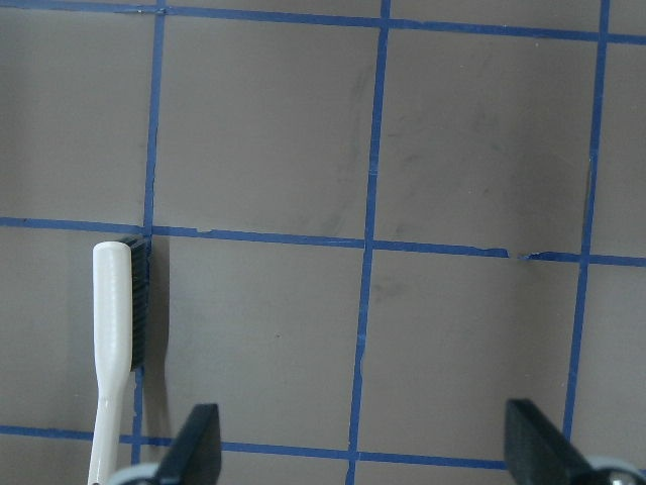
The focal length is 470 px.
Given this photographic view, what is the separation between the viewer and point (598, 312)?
51.3 centimetres

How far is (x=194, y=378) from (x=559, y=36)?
54.5cm

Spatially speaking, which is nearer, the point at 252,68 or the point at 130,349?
the point at 130,349

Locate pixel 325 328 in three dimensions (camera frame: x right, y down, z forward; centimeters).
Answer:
(-0.4, 9.9, 51.7)

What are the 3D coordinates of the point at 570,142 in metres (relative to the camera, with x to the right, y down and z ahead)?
(0.261, -0.104, 0.503)

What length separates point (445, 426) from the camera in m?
0.521

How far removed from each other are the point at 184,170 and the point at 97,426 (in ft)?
0.900

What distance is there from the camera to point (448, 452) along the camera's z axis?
52.2 cm

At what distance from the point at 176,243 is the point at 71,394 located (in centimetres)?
21.1

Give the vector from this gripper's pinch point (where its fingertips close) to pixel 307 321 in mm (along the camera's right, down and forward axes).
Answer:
(-35, 31, 357)

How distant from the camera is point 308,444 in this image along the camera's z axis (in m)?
0.524

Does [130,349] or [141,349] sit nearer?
[130,349]

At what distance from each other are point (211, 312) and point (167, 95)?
242 mm

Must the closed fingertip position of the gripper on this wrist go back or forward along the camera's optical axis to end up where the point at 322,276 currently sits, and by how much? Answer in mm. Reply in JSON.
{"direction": "forward", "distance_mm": 355}

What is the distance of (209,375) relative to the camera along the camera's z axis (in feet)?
1.711

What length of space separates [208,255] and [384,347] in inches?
8.63

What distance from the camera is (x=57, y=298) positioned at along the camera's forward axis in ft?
1.704

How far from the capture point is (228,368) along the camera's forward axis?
0.521 m

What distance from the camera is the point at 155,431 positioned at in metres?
0.526

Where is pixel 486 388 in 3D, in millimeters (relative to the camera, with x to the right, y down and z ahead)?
(174, 166, 518)

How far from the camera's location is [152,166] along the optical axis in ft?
1.673

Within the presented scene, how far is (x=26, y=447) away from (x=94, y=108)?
0.391 meters

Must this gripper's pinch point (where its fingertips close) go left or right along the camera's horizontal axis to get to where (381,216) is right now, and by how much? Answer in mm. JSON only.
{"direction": "right", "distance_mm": 46}

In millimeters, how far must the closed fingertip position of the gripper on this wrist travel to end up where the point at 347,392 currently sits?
378
